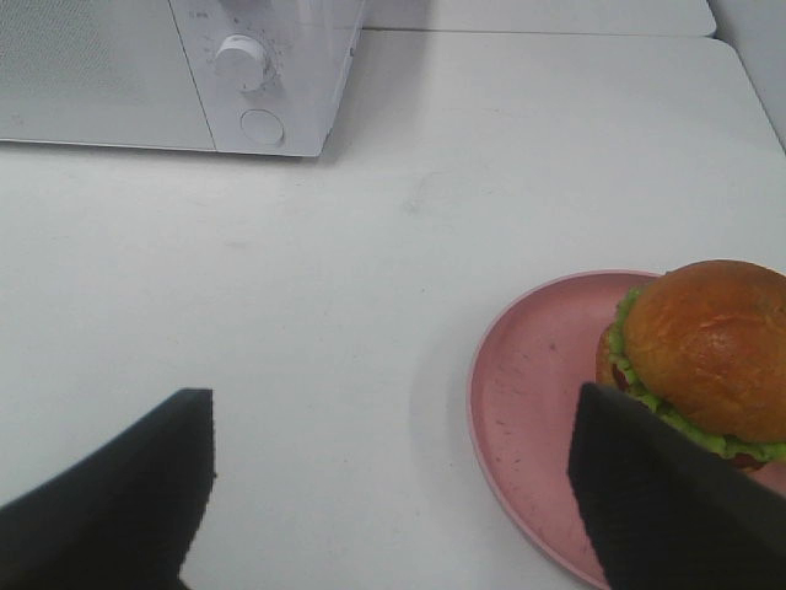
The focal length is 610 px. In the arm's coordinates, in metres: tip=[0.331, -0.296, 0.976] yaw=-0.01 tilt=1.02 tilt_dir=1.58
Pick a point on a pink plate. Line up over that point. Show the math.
Pink plate: at (540, 395)
Where the gripper would land: below the image
Error right in the image ≈ 0.093 m
Error up in the image ≈ 0.126 m
Image right, in the arm's axes = (cos(yaw), sin(yaw)) = (cos(-0.01), sin(-0.01)) = (1.000, -0.010)
Image up, in the arm's axes = (-sin(yaw), cos(yaw)) = (0.010, 1.000)
Move = error right × image right + error up × image up = 0.093 × (1.000, -0.010) + 0.126 × (0.010, 1.000) = (0.094, 0.125) m
Goal = tip + move = (0.331, -0.296) + (0.094, 0.125) = (0.425, -0.171) m
Distance to move = √(0.094² + 0.125²) = 0.156 m
Lined up already (within 0.02 m)? 0.156 ≥ 0.02, so no
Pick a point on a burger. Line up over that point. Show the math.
Burger: at (708, 349)
Where the gripper would land: below the image
Error right in the image ≈ 0.155 m
Error up in the image ≈ 0.106 m
Image right, in the arm's axes = (cos(yaw), sin(yaw)) = (cos(-0.01), sin(-0.01)) = (1.000, -0.010)
Image up, in the arm's axes = (-sin(yaw), cos(yaw)) = (0.010, 1.000)
Move = error right × image right + error up × image up = 0.155 × (1.000, -0.010) + 0.106 × (0.010, 1.000) = (0.156, 0.104) m
Goal = tip + move = (0.331, -0.296) + (0.156, 0.104) = (0.487, -0.192) m
Distance to move = √(0.156² + 0.104²) = 0.187 m
Lined up already (within 0.02 m)? 0.187 ≥ 0.02, so no
